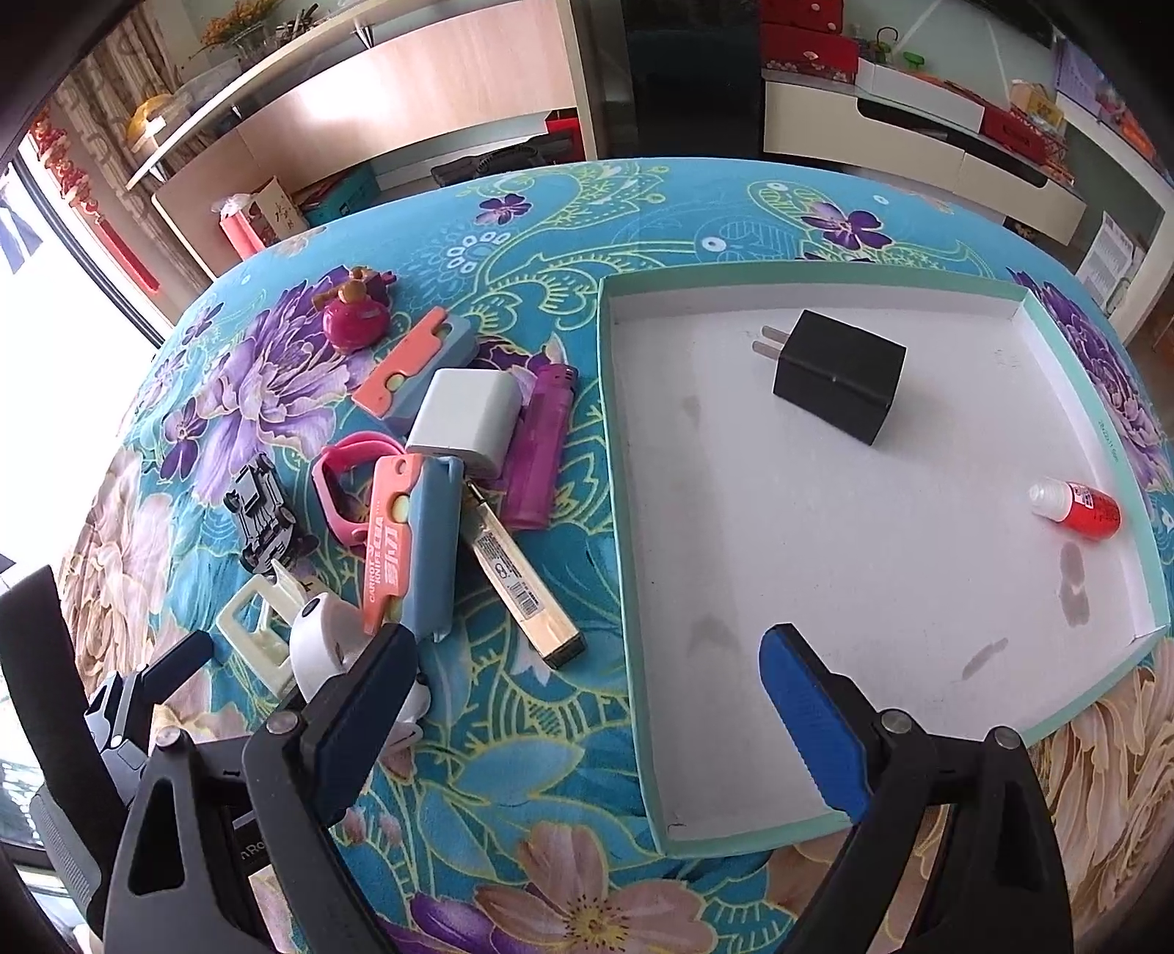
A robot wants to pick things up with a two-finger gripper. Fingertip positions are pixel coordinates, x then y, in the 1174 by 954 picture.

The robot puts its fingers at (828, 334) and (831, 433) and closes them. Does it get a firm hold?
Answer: Yes

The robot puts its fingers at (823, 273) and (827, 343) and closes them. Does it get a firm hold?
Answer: No

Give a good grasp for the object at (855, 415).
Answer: [[773, 341], [895, 420]]

